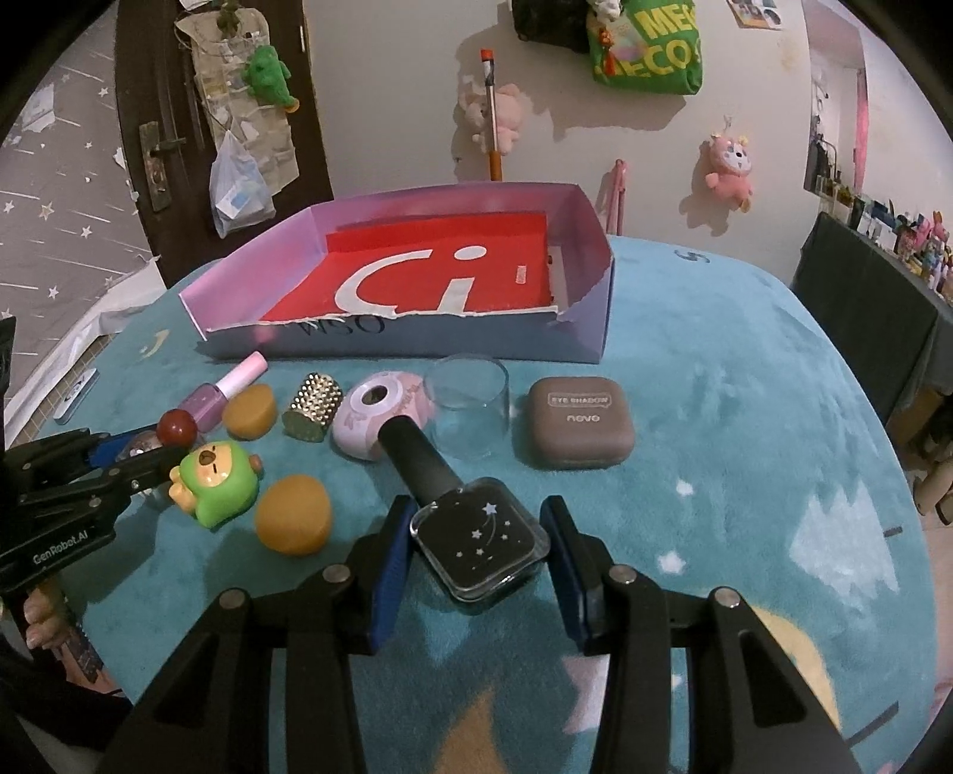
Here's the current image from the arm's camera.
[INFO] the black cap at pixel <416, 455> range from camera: 0.127 m.
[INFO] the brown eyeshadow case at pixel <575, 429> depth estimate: 0.155 m.
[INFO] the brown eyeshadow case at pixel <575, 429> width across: 0.049 m.
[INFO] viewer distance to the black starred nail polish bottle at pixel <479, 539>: 0.099 m.
